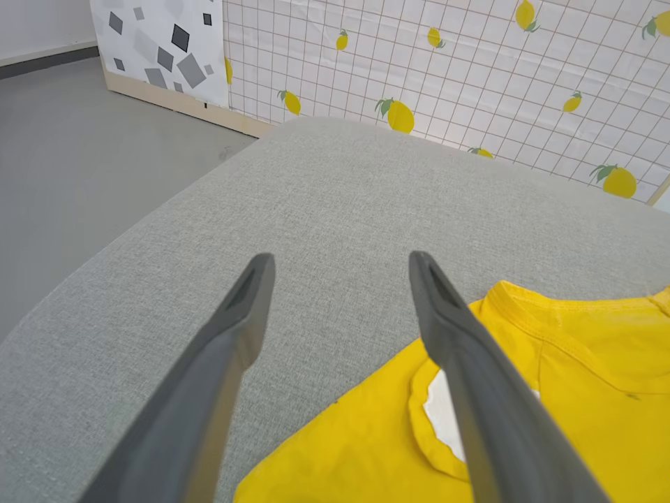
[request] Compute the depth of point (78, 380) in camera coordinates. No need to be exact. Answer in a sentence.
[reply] The distance from the camera to point (78, 380) is 18 cm.
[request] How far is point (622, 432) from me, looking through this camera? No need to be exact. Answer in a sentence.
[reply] Relative to the camera, point (622, 432) sits at a depth of 18 cm.
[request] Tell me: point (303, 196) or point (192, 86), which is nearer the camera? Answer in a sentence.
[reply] Comparing how far point (303, 196) and point (192, 86) are from the camera, the nearer is point (303, 196).
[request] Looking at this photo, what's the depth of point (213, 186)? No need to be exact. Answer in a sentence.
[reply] The estimated depth of point (213, 186) from the camera is 33 cm.
